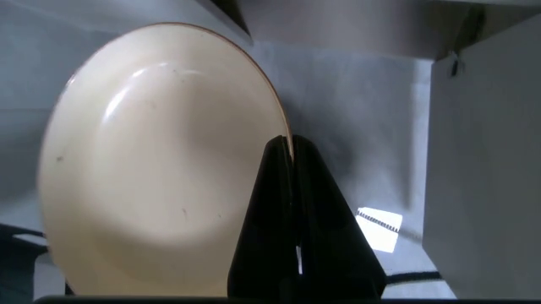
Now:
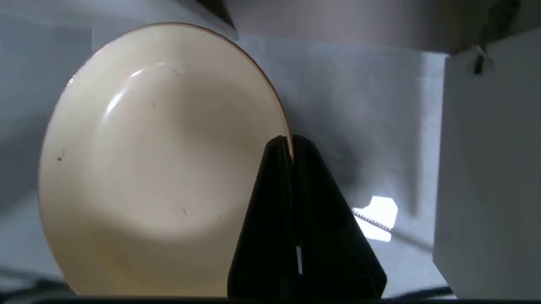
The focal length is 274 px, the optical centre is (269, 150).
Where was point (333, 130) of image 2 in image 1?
[334, 129]
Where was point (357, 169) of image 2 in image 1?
[356, 166]
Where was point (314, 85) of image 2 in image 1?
[318, 89]
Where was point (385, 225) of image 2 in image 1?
[381, 218]
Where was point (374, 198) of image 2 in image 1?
[371, 193]
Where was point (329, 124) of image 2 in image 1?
[331, 124]
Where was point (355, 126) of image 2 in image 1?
[354, 126]
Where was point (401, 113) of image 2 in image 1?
[396, 115]
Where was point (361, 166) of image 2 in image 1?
[359, 163]
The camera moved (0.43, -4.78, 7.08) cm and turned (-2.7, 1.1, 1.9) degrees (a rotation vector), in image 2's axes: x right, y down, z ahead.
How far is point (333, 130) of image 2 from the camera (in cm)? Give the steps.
Same point in image 1: (334, 129)
Lens distortion: small
Corrected for the turn = (334, 129) rotated by (2.7, -1.1, -1.9) degrees = (328, 114)
Parallax in y = 114 − 130 = -16 px
Pixels from centre = 114 − 150 = -36 px
Depth = (focal length × move down − pixels from centre × move ahead) ÷ parallax = (274 × (-4.78) − (-36) × 7.08) ÷ (-16) = (-1309.72 − (-254.88)) ÷ (-16) = -1054.84 ÷ (-16) = 65.9 cm
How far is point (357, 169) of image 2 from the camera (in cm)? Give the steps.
Same point in image 1: (356, 166)
Lens distortion: small
Corrected for the turn = (356, 166) rotated by (2.7, -1.1, -1.9) degrees = (350, 150)
Parallax in y = 150 − 169 = -19 px
Pixels from centre = 150 − 150 = 0 px
Depth = (focal length × move down − pixels from centre × move ahead) ÷ parallax = (274 × (-4.78) − 0 × 7.08) ÷ (-19) = (-1309.72 − 0) ÷ (-19) = -1309.72 ÷ (-19) = 68.9 cm
